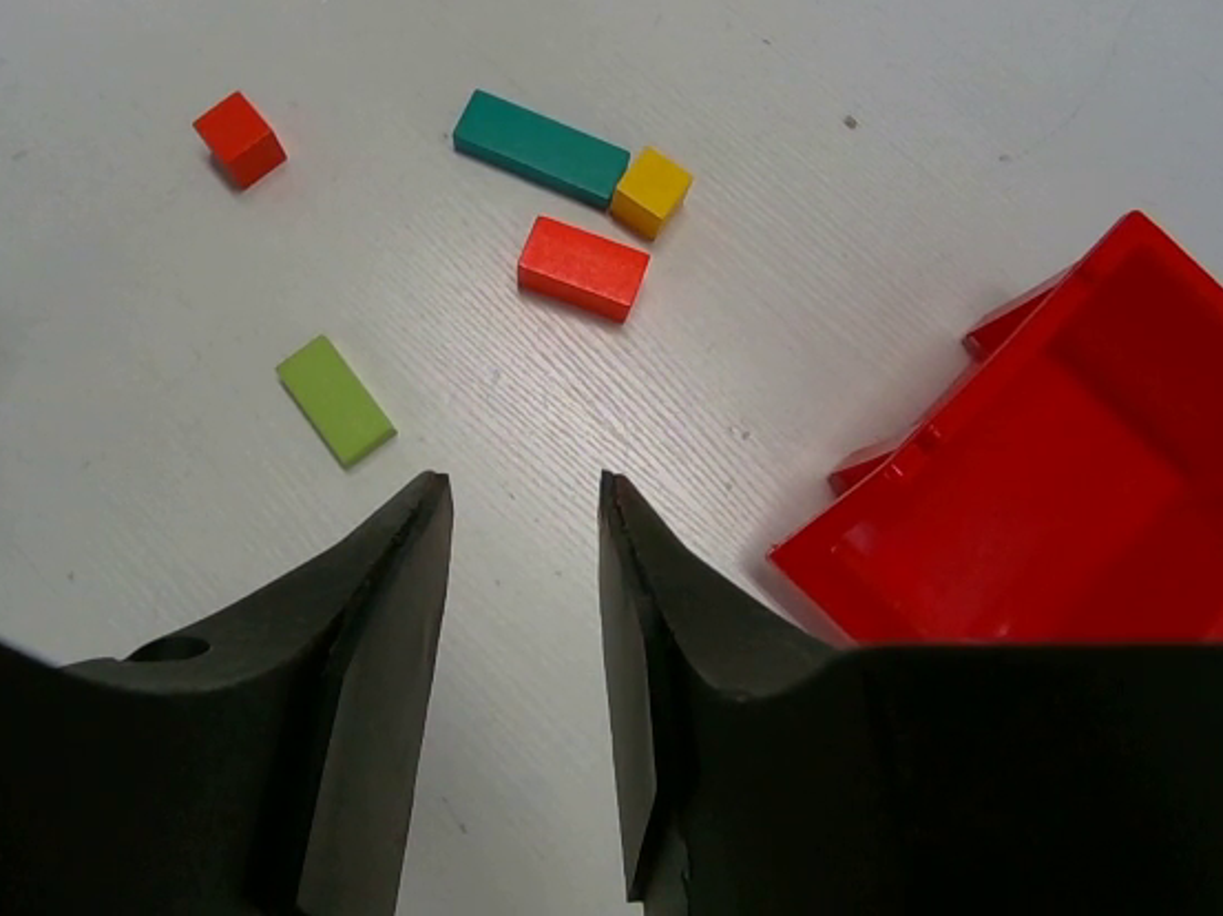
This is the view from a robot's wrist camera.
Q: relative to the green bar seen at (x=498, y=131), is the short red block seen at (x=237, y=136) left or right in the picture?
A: left
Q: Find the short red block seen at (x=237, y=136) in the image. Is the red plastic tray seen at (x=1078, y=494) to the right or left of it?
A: right
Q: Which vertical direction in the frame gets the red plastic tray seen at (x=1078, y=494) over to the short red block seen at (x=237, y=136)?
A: up
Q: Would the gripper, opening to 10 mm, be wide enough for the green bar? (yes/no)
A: no
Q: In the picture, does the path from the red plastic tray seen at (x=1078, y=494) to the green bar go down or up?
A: up
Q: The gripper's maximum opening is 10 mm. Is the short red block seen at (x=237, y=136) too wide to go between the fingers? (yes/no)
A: yes
